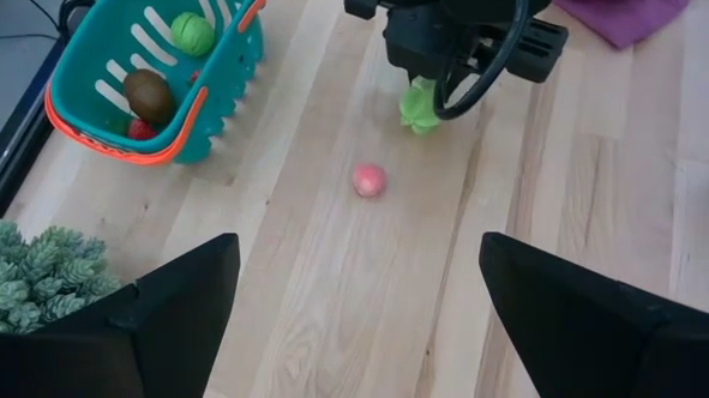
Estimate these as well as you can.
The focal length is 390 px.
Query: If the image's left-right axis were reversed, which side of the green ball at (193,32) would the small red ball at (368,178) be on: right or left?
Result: left
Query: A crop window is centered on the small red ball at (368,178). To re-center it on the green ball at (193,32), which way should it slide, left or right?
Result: left
